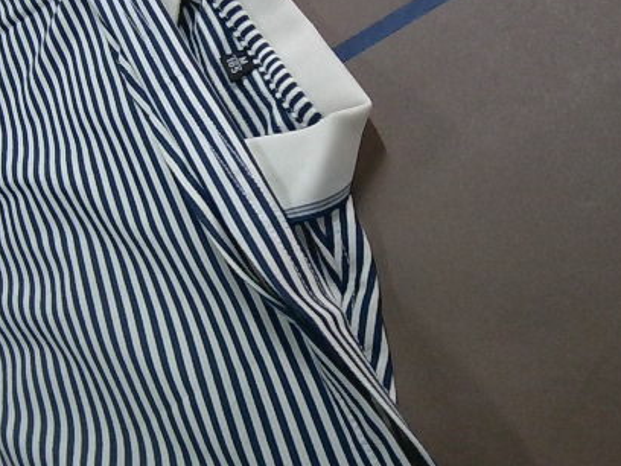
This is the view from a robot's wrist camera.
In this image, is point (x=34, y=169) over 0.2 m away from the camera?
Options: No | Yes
Yes
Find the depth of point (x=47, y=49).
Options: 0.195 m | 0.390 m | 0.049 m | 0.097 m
0.390 m
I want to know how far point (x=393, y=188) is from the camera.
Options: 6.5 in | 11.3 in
11.3 in
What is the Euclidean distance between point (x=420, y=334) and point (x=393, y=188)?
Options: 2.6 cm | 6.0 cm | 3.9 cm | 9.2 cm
6.0 cm
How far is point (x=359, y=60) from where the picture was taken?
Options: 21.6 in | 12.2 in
12.2 in
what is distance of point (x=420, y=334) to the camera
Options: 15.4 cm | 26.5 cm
26.5 cm
